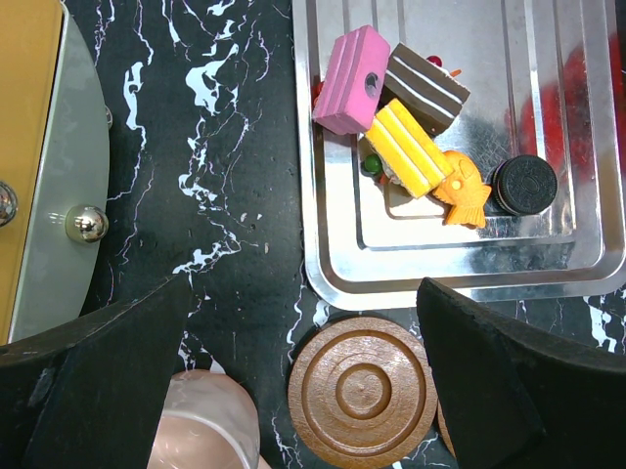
Compared with the steel tray at (533, 58), which side is the yellow sweet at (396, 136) on in the image, left or right?
left
Given the steel tray at (533, 58), is the brown saucer at (362, 386) left or right of it in the image?
left
vertically in the picture, does the yellow sweet go down or up to reach the brown saucer at (362, 386)?
down
